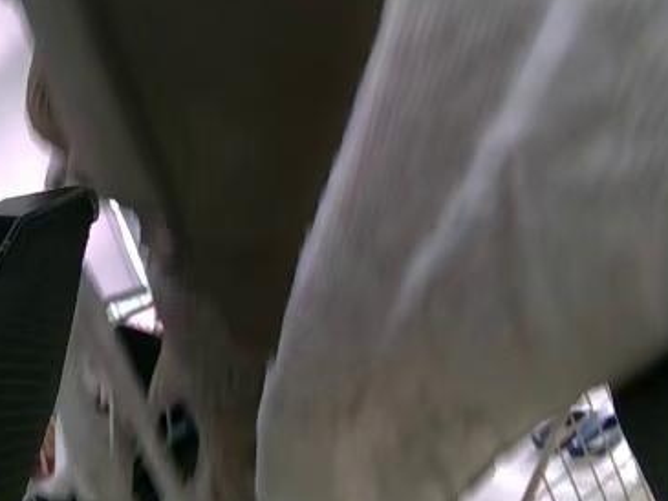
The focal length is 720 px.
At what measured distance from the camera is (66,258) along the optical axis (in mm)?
90

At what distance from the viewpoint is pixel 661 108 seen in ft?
0.207

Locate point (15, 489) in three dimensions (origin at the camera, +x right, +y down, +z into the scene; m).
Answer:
(-0.034, 0.026, 0.076)

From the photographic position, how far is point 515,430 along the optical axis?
0.262 ft

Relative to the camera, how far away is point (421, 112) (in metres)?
0.067

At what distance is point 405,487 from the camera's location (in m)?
0.083

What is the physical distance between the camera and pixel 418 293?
0.070m

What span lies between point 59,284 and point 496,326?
5.3cm

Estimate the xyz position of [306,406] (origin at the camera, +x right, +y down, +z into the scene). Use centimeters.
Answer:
(-0.3, 1.7, 7.9)

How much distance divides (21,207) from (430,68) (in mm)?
52

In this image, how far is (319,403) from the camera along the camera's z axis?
0.078 meters

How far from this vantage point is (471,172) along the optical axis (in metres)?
0.065

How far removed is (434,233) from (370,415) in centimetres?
2.3

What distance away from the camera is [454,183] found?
6.6cm

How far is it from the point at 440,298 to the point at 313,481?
0.092ft

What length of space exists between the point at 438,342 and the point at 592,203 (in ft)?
0.065

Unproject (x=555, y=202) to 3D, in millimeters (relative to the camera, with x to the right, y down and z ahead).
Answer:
(20, -4, 65)
